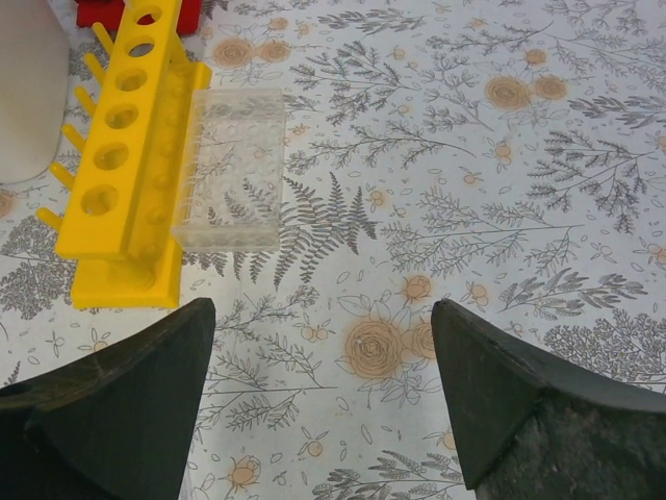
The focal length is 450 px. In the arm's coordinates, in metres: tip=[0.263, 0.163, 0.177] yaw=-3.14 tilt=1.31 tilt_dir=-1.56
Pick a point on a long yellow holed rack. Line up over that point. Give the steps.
Long yellow holed rack: at (113, 224)
Where the gripper would land: (338, 388)
Offset right in the image: about -0.126 m
Offset up in the image: about 0.079 m
Image right, in the arm's axes = (cos(yaw), sin(yaw)) = (cos(-3.14), sin(-3.14)) = (-1.000, -0.002)
Image up, in the arm's axes = (-sin(yaw), cos(yaw)) = (0.002, -1.000)
Move = offset right * image right + offset up * image up = -0.126 * (-1.000, -0.002) + 0.079 * (0.002, -1.000) = (0.126, -0.079) m
Target = tip + move = (0.263, 0.163) + (0.126, -0.079) = (0.389, 0.084) m
Length of the move = sqrt(0.126^2 + (-0.079)^2) = 0.149 m
Lined up before moving (within 0.02 m)? 0.149 >= 0.02, so no
